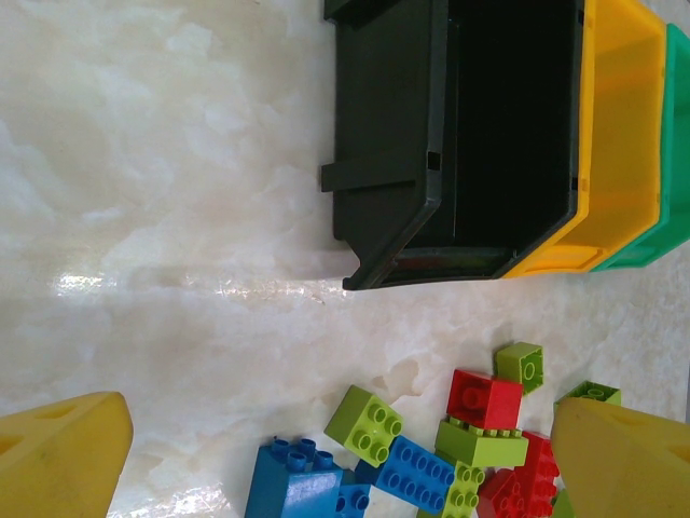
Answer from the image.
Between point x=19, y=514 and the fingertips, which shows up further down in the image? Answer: Point x=19, y=514.
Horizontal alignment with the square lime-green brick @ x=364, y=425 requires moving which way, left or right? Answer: right
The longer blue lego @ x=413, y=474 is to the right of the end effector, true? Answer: Yep.
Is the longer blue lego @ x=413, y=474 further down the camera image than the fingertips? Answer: Yep.
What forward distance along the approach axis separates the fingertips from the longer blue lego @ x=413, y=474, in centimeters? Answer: 10.3
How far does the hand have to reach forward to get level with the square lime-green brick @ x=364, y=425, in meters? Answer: 0.098
